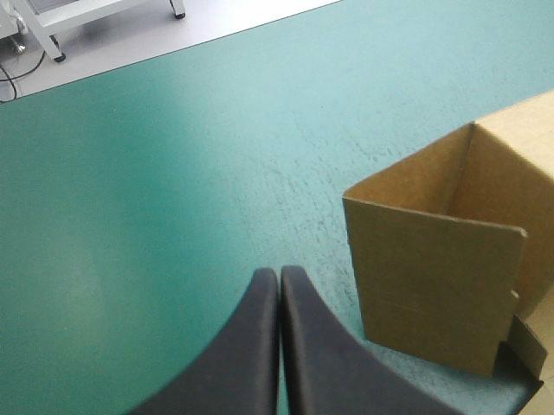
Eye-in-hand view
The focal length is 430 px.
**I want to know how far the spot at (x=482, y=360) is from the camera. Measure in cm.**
About 32.4cm from the camera.

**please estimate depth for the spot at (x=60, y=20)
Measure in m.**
Close to 1.664m.

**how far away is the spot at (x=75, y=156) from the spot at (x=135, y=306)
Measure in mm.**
It's about 217mm.

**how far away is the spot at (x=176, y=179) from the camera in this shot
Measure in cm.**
49.5cm or so.

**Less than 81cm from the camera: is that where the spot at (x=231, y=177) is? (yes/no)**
Yes.

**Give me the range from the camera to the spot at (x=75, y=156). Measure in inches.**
It's about 20.8in away.

